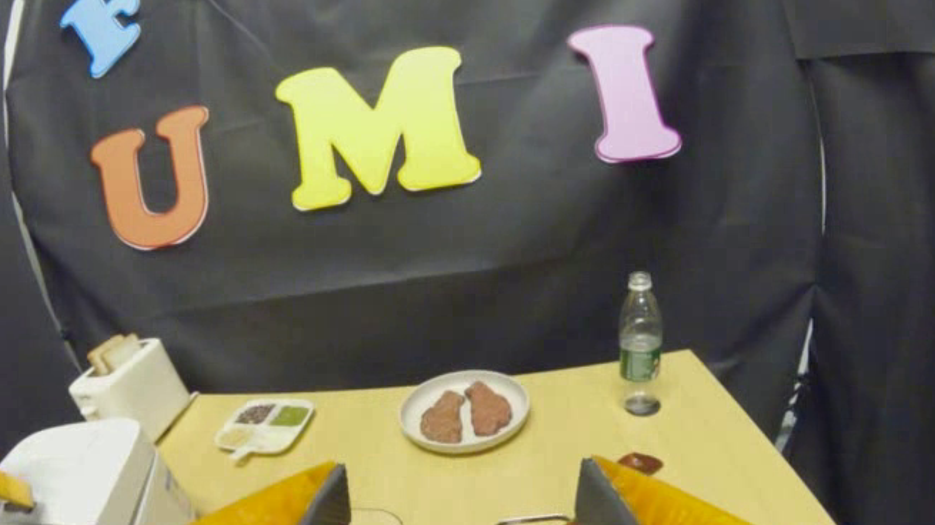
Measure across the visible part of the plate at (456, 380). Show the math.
Actual span ≈ 19.7 cm
Opposite edges: (400, 411), (528, 411)
Span in pixels = 528 - 400 = 128 px
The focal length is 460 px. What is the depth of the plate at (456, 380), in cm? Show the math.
Depth = focal length × actual span / span in pixels = 460 × 19.7 / 128 = 70.8 cm
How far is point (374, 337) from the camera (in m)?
0.861
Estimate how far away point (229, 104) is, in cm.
75.7
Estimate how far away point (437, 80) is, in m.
0.757
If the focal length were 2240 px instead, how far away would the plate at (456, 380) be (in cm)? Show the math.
Depth = focal length × actual span / span in pixels = 2240 × 19.7 / 128 = 344.8 cm
